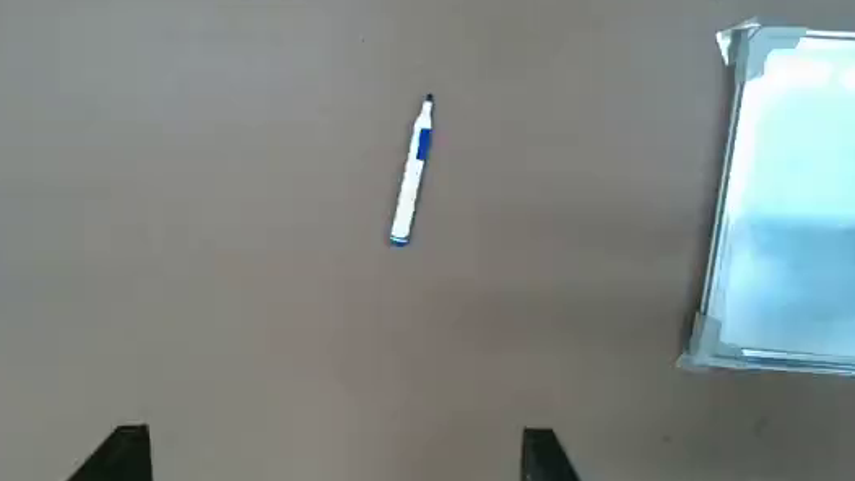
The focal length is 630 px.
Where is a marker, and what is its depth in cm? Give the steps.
Position in the image: (423, 125)
Opposite edges: (397, 246), (430, 95)
Size in pixels = sqrt((430 - 397)^2 + (246 - 95)^2) = 155 px
Actual size: about 13.7 cm
Distance = focal length * actual size / size in pixels = 630 * 13.7 / 155 = 55.7 cm
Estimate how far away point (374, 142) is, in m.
0.57
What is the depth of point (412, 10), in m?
0.55
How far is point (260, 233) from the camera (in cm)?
58.6
